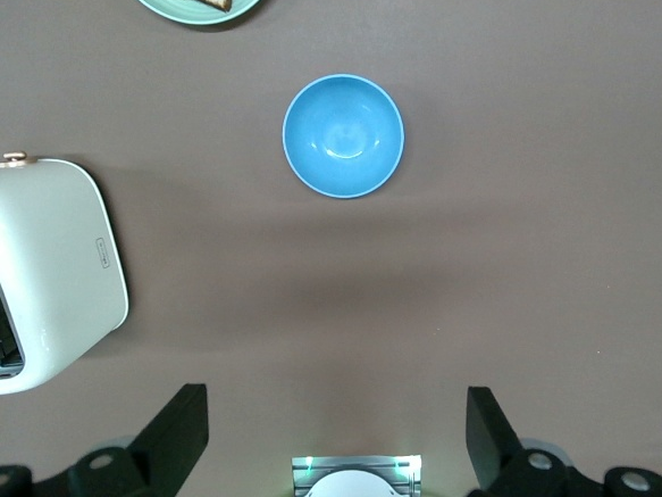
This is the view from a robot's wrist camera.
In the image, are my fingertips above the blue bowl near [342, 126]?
Nope.
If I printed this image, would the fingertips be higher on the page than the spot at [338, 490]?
Yep.
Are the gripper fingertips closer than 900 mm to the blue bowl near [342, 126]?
Yep.
